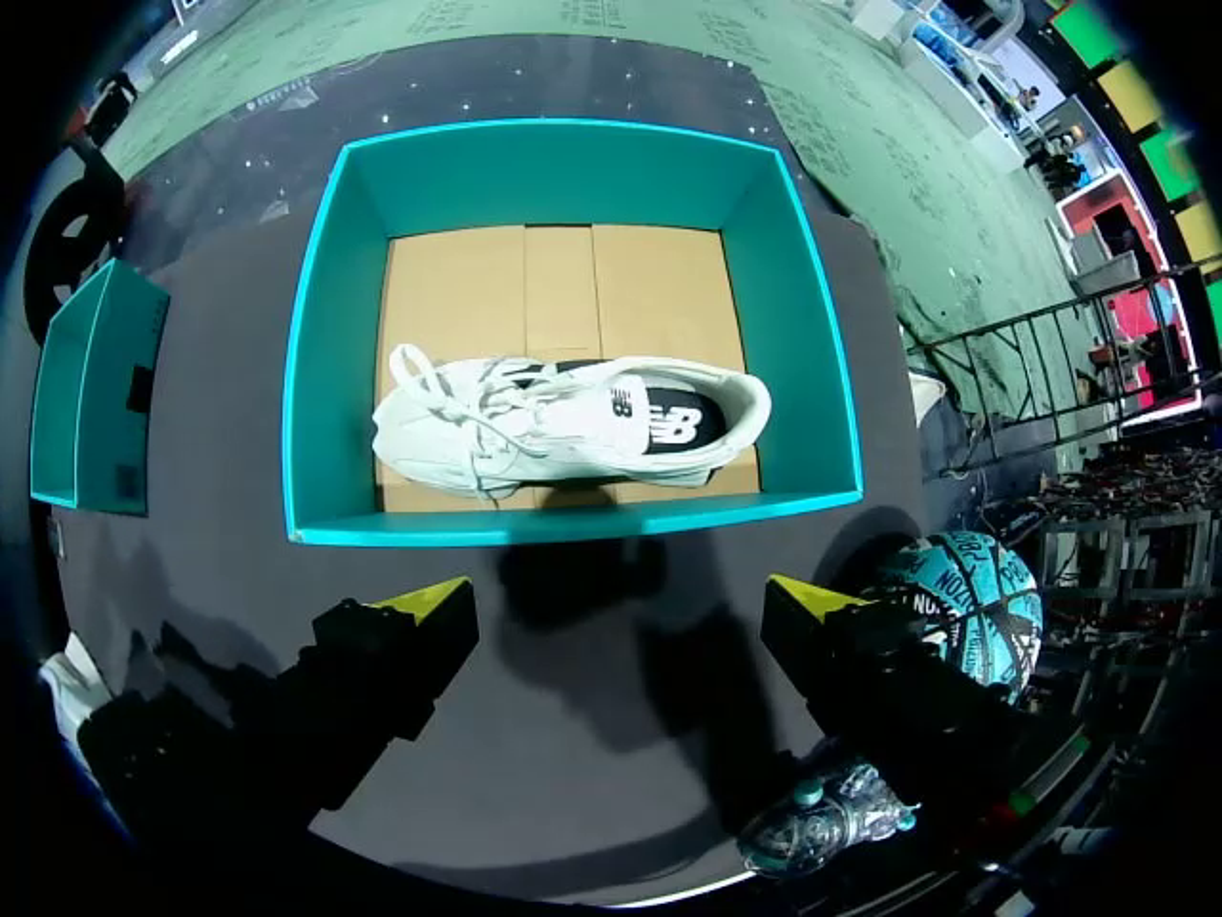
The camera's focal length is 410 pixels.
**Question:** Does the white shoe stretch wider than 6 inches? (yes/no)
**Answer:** No

